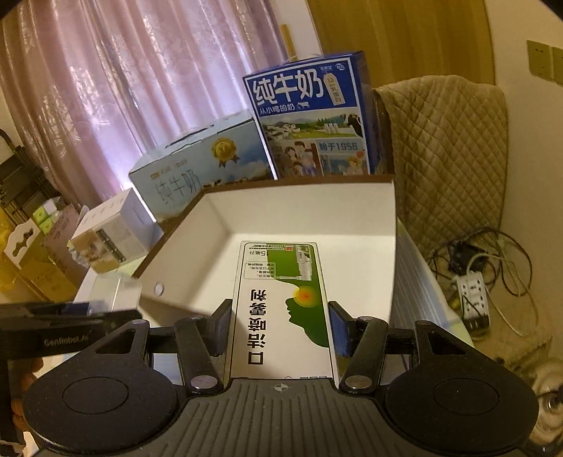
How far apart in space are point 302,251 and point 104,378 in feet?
0.37

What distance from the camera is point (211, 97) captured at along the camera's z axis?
118.7 centimetres

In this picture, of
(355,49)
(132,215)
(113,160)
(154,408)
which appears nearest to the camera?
(154,408)

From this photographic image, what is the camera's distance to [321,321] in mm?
112

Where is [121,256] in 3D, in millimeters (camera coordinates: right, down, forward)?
(-390, 30, 560)

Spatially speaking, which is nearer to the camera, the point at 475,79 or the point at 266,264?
the point at 266,264

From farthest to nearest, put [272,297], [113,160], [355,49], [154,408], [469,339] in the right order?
[113,160], [355,49], [469,339], [272,297], [154,408]

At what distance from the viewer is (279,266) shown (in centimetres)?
13.7

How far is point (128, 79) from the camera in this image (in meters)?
1.01

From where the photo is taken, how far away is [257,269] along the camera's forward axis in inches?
5.33

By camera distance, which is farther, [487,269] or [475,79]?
[487,269]

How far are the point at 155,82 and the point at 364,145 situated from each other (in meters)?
1.22

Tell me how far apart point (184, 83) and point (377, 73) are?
1.06 m

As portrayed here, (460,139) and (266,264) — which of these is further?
(460,139)

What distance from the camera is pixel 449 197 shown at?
1.965 ft

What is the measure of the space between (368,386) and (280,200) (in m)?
0.39

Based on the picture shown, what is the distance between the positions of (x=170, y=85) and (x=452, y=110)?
1267mm

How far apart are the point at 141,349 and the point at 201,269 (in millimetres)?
404

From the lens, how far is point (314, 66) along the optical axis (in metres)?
0.36

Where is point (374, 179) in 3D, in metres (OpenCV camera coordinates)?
(0.130, -0.090, 0.344)

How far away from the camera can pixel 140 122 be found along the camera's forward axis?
1179 millimetres

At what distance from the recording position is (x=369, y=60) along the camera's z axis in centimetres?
44.2

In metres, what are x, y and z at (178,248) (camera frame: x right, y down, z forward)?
(-0.170, 0.007, 0.415)
